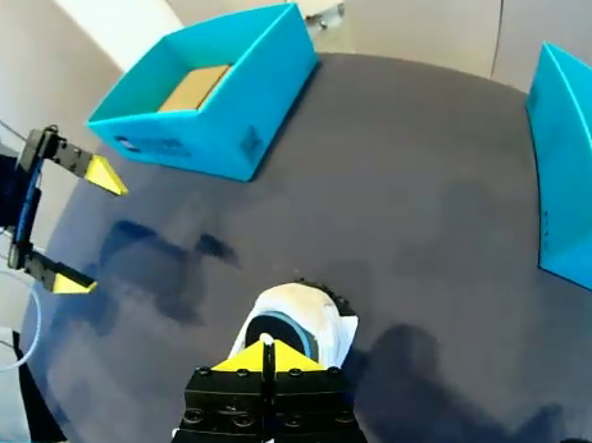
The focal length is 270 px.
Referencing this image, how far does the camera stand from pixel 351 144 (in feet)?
1.19

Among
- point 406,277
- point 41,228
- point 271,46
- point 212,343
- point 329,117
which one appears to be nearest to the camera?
point 406,277

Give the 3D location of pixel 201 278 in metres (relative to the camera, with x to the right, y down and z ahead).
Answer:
(-0.124, 0.075, 0.337)

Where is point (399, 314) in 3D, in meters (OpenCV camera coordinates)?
(0.110, 0.095, 0.258)

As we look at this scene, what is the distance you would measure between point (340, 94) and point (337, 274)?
298 millimetres

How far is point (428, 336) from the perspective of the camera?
239 millimetres

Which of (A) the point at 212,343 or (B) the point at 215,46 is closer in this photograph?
(A) the point at 212,343

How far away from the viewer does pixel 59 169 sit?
1.22 meters

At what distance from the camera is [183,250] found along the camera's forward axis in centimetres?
36.4

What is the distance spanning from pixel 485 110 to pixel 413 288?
316 mm

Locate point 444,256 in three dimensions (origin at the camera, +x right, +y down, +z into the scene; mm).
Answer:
(166, 36, 268)

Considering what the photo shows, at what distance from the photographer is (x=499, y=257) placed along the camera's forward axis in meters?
0.25

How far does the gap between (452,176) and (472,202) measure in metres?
0.04

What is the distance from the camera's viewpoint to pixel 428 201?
0.981 feet

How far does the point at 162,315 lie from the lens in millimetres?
330

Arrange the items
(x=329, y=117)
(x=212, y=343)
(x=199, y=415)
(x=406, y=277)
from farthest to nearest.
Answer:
(x=329, y=117), (x=212, y=343), (x=406, y=277), (x=199, y=415)

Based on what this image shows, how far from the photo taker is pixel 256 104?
343 mm

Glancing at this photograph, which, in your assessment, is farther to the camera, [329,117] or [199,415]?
[329,117]

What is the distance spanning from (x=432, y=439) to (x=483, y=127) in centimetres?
41.3

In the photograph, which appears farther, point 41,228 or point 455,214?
point 41,228

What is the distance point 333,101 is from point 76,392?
0.72m

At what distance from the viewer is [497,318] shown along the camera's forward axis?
0.727ft

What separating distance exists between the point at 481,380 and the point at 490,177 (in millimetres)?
247
